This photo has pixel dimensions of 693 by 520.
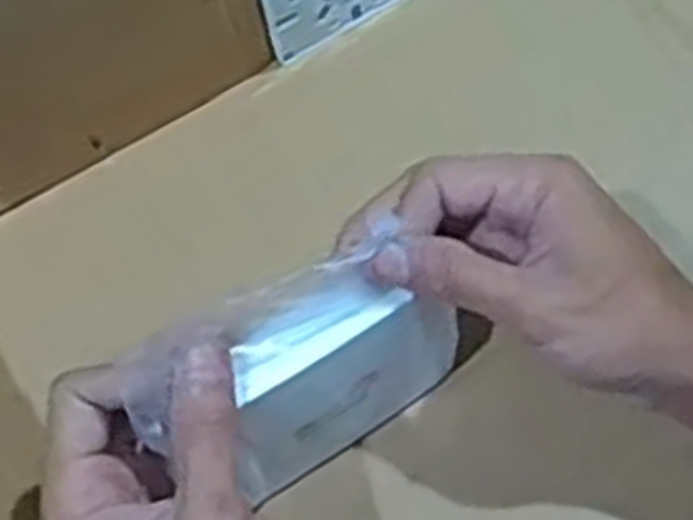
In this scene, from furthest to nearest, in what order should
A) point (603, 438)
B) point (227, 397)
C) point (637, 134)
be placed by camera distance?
point (637, 134)
point (603, 438)
point (227, 397)

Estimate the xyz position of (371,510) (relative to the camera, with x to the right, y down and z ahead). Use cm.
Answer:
(1.0, 10.2, 46.9)

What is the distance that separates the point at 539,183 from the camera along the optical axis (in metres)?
0.40

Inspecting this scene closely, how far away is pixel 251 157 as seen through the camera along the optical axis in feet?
1.78

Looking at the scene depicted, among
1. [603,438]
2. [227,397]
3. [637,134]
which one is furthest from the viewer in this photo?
[637,134]

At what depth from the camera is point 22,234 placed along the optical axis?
0.54 meters

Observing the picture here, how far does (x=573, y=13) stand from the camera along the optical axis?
1.807ft

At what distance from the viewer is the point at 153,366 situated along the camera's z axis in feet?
1.28

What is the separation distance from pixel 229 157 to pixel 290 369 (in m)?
0.17

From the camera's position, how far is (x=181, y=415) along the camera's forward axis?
390 mm

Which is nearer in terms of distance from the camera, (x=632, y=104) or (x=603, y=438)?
(x=603, y=438)

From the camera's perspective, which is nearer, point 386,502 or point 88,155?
point 386,502

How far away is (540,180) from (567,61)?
0.16 m

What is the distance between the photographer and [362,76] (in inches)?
21.70

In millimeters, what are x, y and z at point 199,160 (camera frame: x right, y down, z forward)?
(-66, -46, 546)

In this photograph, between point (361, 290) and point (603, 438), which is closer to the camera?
point (361, 290)

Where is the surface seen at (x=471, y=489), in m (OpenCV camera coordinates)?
(0.051, 0.094, 0.467)

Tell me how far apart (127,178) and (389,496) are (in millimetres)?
191

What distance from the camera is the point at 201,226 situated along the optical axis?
53.3 centimetres

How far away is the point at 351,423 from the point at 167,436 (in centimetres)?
8.6

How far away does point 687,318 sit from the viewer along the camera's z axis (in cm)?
38.8

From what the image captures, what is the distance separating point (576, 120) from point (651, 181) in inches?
1.76
